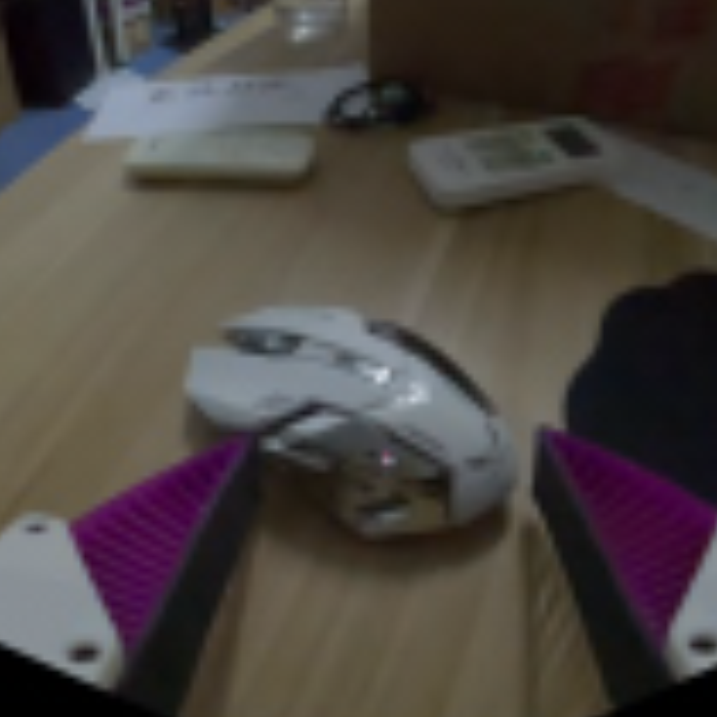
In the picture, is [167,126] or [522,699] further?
[167,126]

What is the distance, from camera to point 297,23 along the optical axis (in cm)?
48.7

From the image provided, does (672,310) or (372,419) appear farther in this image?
(672,310)

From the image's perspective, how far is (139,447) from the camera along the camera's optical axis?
0.226m

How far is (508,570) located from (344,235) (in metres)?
0.191

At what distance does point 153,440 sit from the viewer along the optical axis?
22.9 cm

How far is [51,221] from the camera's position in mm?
318

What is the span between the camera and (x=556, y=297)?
27.9 cm

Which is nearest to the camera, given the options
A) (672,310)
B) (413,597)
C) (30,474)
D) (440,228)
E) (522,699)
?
(522,699)

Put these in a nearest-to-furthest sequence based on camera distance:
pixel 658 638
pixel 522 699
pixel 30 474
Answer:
pixel 658 638, pixel 522 699, pixel 30 474

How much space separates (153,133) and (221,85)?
85 mm

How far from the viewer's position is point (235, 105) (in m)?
0.406

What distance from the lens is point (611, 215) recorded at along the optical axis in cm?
32.1

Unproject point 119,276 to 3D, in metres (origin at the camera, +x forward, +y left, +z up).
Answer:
(0.290, 0.123, 0.037)

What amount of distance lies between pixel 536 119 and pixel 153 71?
2.100m

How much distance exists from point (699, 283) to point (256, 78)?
1.191 ft

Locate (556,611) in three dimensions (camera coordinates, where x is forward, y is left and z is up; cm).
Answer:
(18.3, -6.4, -9.0)

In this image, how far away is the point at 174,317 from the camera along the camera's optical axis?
272 millimetres

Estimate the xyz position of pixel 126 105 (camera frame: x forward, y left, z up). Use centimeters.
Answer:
(41.1, 18.5, 18.8)

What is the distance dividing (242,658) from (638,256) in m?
0.271

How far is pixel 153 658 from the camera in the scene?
3.29 inches

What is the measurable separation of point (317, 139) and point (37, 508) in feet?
0.933

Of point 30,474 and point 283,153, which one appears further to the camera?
point 283,153
